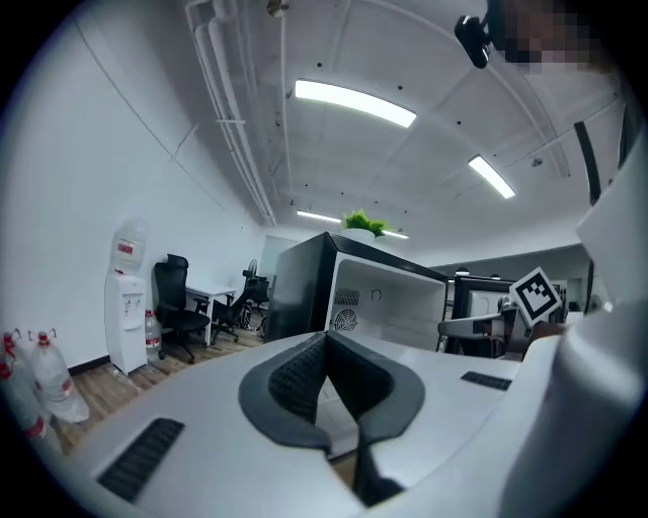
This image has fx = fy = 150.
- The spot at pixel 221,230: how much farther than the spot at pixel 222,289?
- 0.38 m
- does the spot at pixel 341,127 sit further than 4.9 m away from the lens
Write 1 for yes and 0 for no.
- 0
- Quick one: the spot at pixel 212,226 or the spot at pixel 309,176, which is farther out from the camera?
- the spot at pixel 309,176
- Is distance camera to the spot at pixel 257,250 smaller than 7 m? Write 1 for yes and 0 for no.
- 1
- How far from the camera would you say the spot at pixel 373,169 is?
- 2.97 m
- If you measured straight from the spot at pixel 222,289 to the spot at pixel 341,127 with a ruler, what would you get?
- 3.39 m
